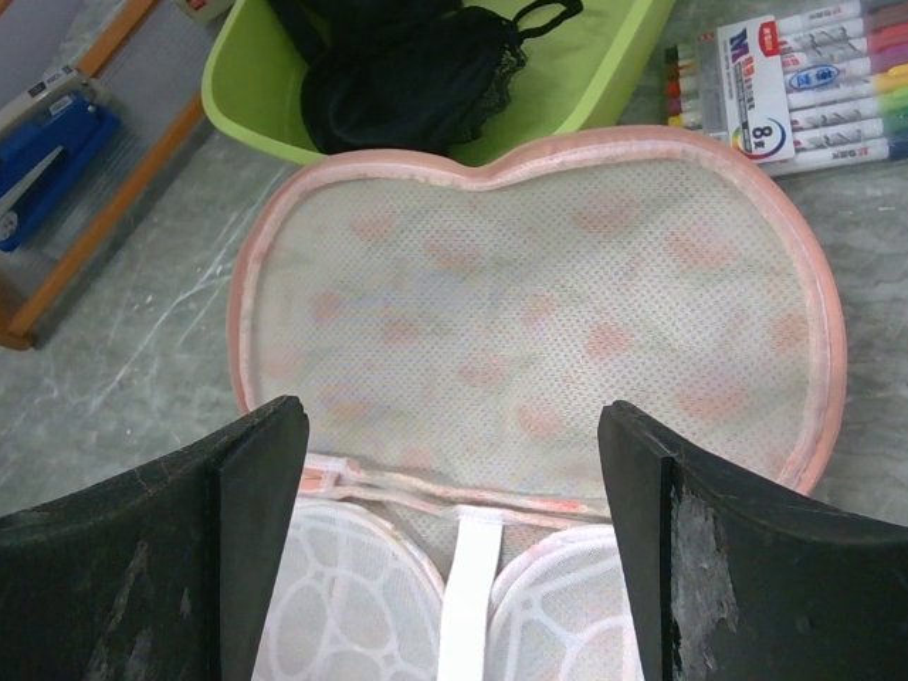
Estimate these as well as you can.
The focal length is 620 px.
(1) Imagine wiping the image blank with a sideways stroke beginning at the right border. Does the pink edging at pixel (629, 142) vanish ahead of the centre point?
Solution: Yes
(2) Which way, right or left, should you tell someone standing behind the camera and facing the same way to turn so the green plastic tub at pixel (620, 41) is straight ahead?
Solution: Right
